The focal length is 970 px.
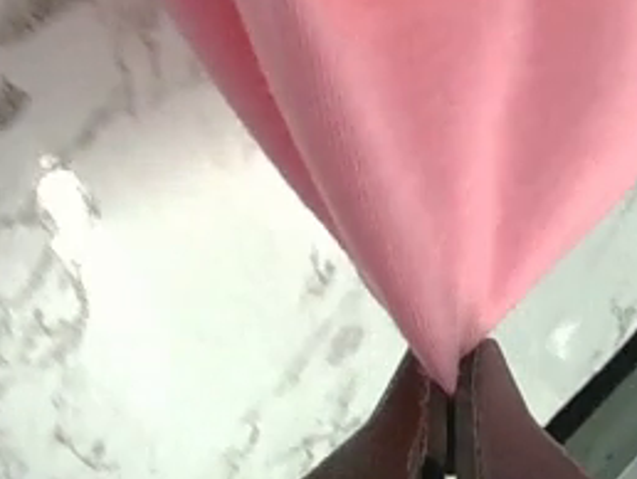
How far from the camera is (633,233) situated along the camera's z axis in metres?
0.366

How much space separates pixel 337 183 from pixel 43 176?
0.055 metres

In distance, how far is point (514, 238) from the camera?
0.142m

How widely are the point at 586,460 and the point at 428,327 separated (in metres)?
0.393

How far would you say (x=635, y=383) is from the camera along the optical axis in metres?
0.482

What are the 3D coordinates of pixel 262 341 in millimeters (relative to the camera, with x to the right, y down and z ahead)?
(-12, 23, 227)

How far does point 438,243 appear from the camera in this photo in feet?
0.426

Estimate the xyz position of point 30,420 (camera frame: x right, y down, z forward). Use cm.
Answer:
(-5.2, 3.3, 18.7)

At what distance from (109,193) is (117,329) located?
0.032 metres

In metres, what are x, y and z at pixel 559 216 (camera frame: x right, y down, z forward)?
(0.038, -0.004, 0.149)

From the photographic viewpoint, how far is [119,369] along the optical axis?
0.197m

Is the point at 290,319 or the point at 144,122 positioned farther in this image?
the point at 290,319

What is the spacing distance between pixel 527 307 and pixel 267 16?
0.752 ft

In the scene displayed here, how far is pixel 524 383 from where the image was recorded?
367 millimetres

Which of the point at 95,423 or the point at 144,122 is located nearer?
the point at 144,122

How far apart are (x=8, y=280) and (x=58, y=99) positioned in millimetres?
32

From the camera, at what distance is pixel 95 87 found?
0.156 m

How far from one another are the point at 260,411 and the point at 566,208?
116 millimetres

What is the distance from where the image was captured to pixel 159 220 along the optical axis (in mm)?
182

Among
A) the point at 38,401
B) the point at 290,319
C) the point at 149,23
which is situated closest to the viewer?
the point at 149,23

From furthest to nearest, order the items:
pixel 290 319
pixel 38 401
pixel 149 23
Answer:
pixel 290 319 → pixel 38 401 → pixel 149 23

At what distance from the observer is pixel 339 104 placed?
0.121 meters
